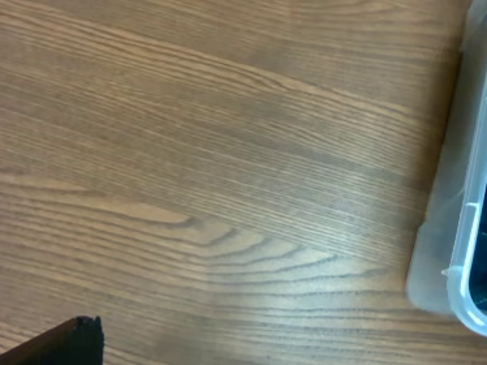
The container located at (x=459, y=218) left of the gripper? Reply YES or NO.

NO

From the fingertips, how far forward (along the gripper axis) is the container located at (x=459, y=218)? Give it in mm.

162 mm forward.

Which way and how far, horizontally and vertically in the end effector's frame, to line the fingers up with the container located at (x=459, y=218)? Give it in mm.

98 mm right; 60 mm down.

